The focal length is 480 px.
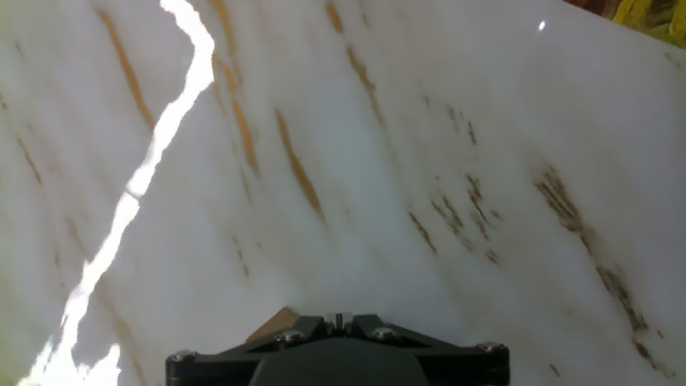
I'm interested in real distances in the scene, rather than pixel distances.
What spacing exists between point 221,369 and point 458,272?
7.80 inches

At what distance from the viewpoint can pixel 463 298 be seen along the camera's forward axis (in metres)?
0.283

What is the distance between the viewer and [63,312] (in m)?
0.335

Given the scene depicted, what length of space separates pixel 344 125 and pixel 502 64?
97mm

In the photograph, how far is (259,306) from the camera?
1.008 ft

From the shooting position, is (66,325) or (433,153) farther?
(66,325)

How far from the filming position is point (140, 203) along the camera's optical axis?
0.322 meters

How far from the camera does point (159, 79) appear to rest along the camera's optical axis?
317 millimetres

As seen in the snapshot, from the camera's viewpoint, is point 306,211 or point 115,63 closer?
point 306,211

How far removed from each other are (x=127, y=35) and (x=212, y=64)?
2.51 inches

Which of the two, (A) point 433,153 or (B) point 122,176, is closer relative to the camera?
(A) point 433,153

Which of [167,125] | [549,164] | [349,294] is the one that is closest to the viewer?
[549,164]

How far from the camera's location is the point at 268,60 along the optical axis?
302mm

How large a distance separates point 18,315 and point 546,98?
377mm

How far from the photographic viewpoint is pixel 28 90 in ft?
1.101

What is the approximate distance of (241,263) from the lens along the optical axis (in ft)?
1.013

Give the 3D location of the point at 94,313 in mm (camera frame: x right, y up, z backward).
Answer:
(-170, -85, -330)

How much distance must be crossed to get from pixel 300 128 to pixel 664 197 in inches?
8.14

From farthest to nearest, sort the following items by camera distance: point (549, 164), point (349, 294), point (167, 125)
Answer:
point (167, 125) > point (349, 294) > point (549, 164)

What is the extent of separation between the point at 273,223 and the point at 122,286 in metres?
0.115

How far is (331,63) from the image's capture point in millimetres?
294

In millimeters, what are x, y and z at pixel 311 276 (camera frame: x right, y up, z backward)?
(-22, -54, -300)

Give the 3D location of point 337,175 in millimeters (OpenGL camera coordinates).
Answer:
(-6, 8, -296)
